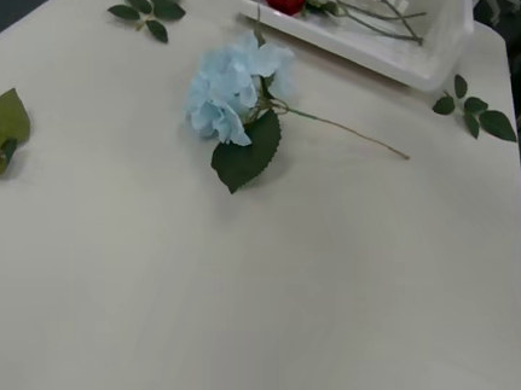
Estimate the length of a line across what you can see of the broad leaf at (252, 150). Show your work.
Physical size ≈ 8.3 cm
Opposite edges: (218, 174), (280, 131)
Size in pixels = √((280 − 218)² + (174 − 131)²) = 75 px
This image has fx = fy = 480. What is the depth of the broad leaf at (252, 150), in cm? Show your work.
Distance = focal length × physical size / size in pixels = 480 × 8.3 / 75 = 53.1 cm
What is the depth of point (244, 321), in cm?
43.6
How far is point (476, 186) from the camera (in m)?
0.67
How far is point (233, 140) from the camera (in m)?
0.52
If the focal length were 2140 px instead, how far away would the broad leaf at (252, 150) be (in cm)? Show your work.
Distance = focal length × physical size / size in pixels = 2140 × 8.3 / 75 = 236.8 cm
